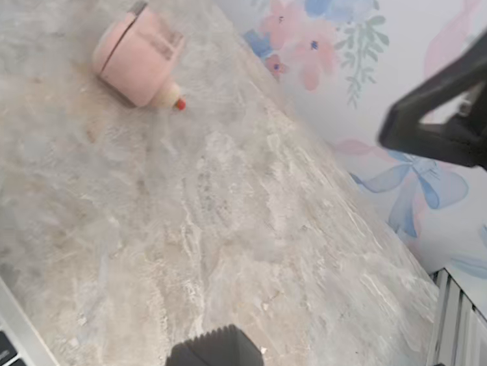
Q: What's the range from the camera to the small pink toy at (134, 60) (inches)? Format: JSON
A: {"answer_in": 16}
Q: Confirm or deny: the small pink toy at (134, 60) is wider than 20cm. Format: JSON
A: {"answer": false}
